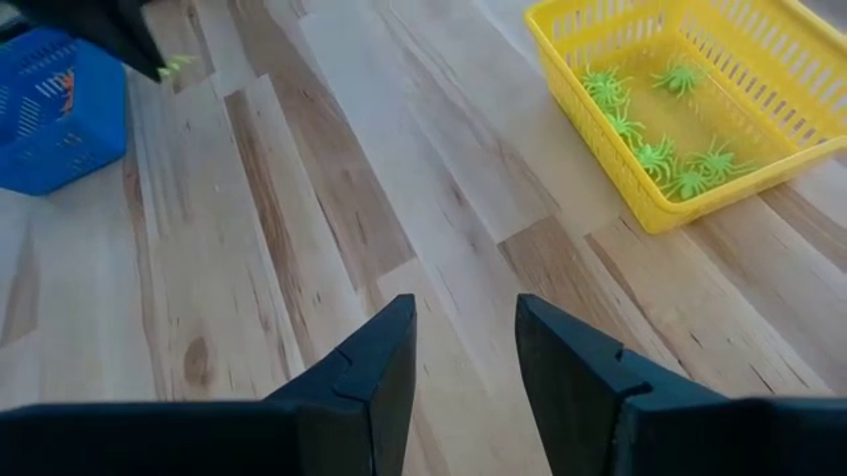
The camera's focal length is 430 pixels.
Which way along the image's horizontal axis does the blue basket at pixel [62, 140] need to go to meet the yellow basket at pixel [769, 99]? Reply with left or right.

right

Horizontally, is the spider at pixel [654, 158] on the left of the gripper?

no

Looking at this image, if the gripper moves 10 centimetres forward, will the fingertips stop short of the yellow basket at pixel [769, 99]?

yes

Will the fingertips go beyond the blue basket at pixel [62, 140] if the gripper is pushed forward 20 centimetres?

no

